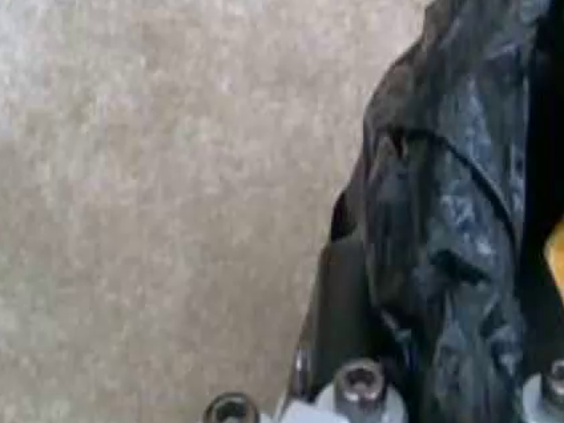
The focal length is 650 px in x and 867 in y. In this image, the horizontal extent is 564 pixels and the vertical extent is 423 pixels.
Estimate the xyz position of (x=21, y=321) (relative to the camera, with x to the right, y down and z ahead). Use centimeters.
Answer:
(-13.2, 4.3, 35.4)

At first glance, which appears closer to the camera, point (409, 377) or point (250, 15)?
point (409, 377)

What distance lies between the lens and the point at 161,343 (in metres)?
0.368

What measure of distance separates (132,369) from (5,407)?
0.198 feet

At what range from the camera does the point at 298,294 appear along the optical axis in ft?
1.326

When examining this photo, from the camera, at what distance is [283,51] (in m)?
0.487

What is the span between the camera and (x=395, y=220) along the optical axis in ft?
0.363

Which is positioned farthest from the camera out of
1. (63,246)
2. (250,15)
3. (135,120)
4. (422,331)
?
(250,15)

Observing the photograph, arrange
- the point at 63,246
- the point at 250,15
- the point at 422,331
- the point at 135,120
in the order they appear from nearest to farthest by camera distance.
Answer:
the point at 422,331, the point at 63,246, the point at 135,120, the point at 250,15

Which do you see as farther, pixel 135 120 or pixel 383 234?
pixel 135 120

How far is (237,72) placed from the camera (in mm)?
466

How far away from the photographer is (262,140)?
44.7cm

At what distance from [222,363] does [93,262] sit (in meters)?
0.083

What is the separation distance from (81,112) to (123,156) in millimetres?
33

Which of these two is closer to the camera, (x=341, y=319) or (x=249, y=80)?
(x=341, y=319)

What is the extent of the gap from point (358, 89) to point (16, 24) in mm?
231

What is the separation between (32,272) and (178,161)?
3.95 inches

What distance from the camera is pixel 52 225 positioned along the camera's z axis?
380 mm

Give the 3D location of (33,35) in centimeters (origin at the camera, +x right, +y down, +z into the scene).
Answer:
(-15.2, -8.2, 43.1)

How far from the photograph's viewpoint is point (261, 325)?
38.8 centimetres

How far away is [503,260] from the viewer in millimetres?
101

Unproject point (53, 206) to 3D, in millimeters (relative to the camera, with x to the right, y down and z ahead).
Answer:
(-126, -2, 385)

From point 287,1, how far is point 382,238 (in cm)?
41.8
